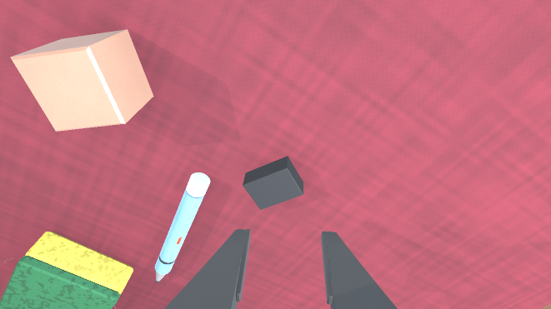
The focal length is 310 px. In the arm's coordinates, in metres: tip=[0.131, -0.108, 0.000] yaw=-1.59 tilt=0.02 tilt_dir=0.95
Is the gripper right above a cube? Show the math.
Cube: at (86, 80)
Spot straight below the gripper: (288, 182)
Offset right in the image ~ -0.073 m
Offset up in the image ~ 0.057 m
Image right, in the arm's axes = (cos(yaw), sin(yaw)) = (cos(-1.59), sin(-1.59)) = (-0.019, -1.000)
Image up, in the arm's axes = (-sin(yaw), cos(yaw)) = (1.000, -0.019)
Move = offset right * image right + offset up * image up = -0.073 * (-0.019, -1.000) + 0.057 * (1.000, -0.019) = (0.058, 0.072) m
Target = tip + move = (0.131, -0.108) + (0.058, 0.072) = (0.189, -0.036) m
Length of the move = sqrt(0.058**2 + 0.072**2) = 0.092 m
Lined up (within 0.02 m)? 0.092 >= 0.02, so no
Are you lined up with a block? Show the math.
Block: at (273, 183)
Spot straight below the gripper: (288, 182)
Offset right in the image ~ -0.008 m
Offset up in the image ~ -0.001 m
Image right, in the arm's axes = (cos(yaw), sin(yaw)) = (cos(-1.59), sin(-1.59)) = (-0.019, -1.000)
Image up, in the arm's axes = (-sin(yaw), cos(yaw)) = (1.000, -0.019)
Move = offset right * image right + offset up * image up = -0.008 * (-0.019, -1.000) + (-0.001) * (1.000, -0.019) = (-0.001, 0.008) m
Target = tip + move = (0.131, -0.108) + (-0.001, 0.008) = (0.130, -0.100) m
Length of the move = sqrt((-0.001)**2 + 0.008**2) = 0.008 m
Lined up (within 0.02 m)? 0.008 < 0.02, so yes
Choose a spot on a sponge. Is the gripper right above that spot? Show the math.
Sponge: at (60, 292)
Spot straight below the gripper: (288, 182)
Offset right in the image ~ -0.138 m
Offset up in the image ~ -0.082 m
Image right, in the arm's axes = (cos(yaw), sin(yaw)) = (cos(-1.59), sin(-1.59)) = (-0.019, -1.000)
Image up, in the arm's axes = (-sin(yaw), cos(yaw)) = (1.000, -0.019)
Move = offset right * image right + offset up * image up = -0.138 * (-0.019, -1.000) + (-0.082) * (1.000, -0.019) = (-0.079, 0.140) m
Target = tip + move = (0.131, -0.108) + (-0.079, 0.140) = (0.052, 0.032) m
Length of the move = sqrt((-0.079)**2 + 0.140**2) = 0.161 m
Lined up (within 0.02 m)? 0.161 >= 0.02, so no
